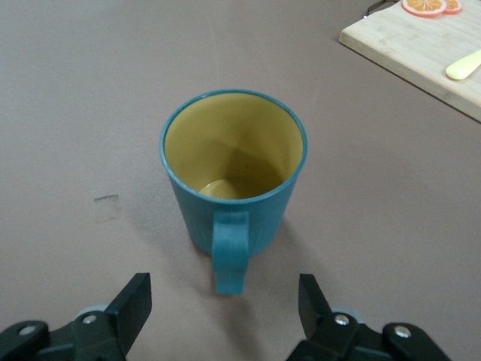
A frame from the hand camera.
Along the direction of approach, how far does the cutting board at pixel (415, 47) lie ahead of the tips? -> For the fingertips to be even with the cutting board at pixel (415, 47), the arm must advance 221 mm.
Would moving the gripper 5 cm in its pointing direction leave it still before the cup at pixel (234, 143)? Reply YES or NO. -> YES
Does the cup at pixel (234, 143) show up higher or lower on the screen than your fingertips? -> In the frame, the cup at pixel (234, 143) appears higher than the fingertips.
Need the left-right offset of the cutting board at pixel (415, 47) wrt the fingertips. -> The arm's lateral step to align the jaws with the cutting board at pixel (415, 47) is 228 mm to the right.
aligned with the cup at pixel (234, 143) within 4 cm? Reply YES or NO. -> NO
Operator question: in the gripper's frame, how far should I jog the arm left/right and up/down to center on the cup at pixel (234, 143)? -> The alignment correction needed for the cup at pixel (234, 143) in the end effector's frame is 4 mm to the right and 87 mm up.
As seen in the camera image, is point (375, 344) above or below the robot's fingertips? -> Point (375, 344) appears below the robot's fingertips in the camera image.
